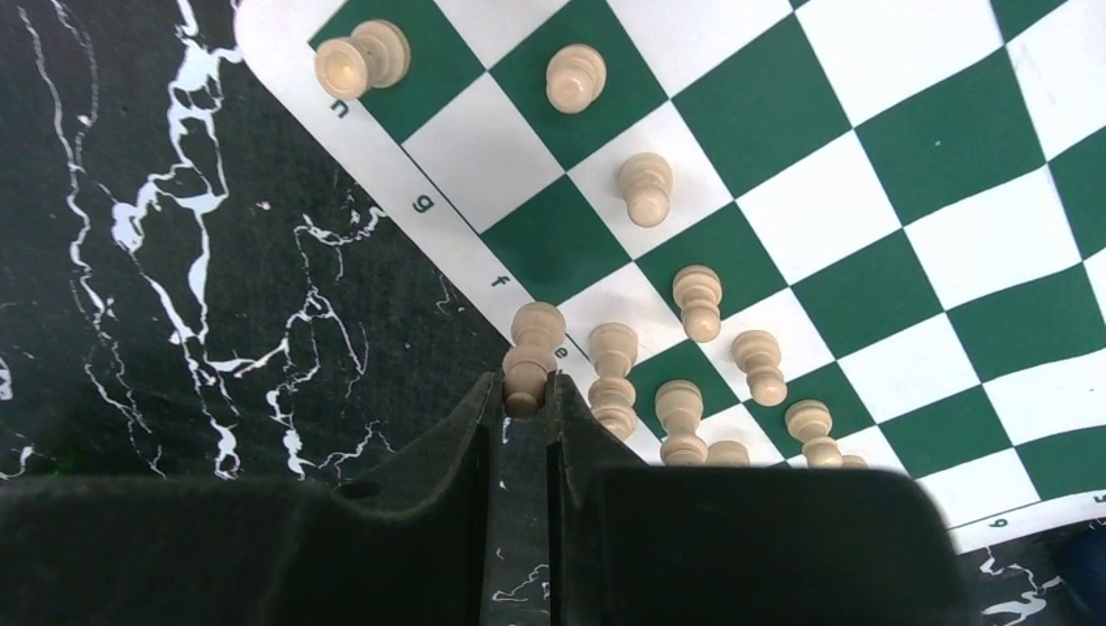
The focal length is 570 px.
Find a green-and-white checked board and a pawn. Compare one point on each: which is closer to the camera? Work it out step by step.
Green-and-white checked board: at (873, 129), depth ≈ 15.7 cm
Pawn: at (697, 286), depth ≈ 18.1 cm
Comparison: 15.7 < 18.1
Closer to the camera: green-and-white checked board
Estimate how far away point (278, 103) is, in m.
0.173
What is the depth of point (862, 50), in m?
0.147
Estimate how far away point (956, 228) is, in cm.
17.0
